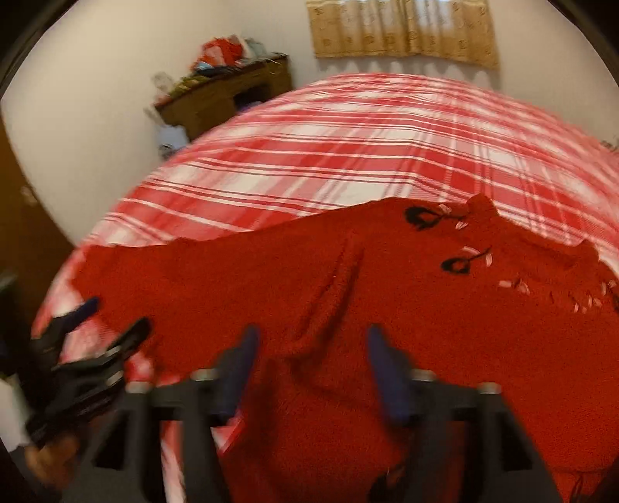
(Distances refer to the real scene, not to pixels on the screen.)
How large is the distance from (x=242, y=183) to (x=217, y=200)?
44 millimetres

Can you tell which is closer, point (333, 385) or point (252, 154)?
point (333, 385)

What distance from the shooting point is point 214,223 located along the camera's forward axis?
266 millimetres

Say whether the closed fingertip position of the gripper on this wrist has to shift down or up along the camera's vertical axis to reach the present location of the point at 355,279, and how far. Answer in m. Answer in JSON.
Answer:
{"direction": "up", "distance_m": 0.028}

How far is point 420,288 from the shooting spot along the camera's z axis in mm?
140

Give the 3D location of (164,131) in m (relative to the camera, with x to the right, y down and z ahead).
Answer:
(-1.200, -1.101, 1.417)

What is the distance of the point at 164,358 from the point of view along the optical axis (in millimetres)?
160

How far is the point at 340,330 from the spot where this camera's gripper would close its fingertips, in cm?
1.7

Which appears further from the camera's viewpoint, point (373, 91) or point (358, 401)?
point (373, 91)

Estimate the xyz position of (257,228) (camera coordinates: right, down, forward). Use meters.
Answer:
(-0.057, -0.040, 0.241)

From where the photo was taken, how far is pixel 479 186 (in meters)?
0.207

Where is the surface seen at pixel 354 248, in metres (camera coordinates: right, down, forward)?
(0.032, -0.014, 0.180)

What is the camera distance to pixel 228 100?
1.370 meters

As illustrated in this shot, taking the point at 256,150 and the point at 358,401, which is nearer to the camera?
the point at 358,401

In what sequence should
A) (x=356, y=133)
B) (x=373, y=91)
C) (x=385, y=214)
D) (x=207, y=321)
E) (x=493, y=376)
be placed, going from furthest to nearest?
(x=373, y=91)
(x=356, y=133)
(x=385, y=214)
(x=207, y=321)
(x=493, y=376)

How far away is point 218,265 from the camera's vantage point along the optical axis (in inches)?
8.44

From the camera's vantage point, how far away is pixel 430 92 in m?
0.506

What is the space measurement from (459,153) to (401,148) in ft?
0.279

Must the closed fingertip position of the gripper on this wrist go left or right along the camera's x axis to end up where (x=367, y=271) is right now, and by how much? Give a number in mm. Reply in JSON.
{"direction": "right", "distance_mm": 38}

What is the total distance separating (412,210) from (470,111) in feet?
1.533

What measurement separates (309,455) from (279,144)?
416 millimetres

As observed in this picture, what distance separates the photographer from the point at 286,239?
0.211 m

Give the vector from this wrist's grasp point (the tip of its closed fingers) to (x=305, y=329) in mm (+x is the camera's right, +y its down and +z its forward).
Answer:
(-6, 0, 9)

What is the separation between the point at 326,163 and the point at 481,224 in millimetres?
206

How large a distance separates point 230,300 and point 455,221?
0.648 ft

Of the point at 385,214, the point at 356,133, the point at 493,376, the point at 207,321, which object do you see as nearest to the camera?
the point at 493,376

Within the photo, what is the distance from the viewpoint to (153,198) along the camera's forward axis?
367 millimetres
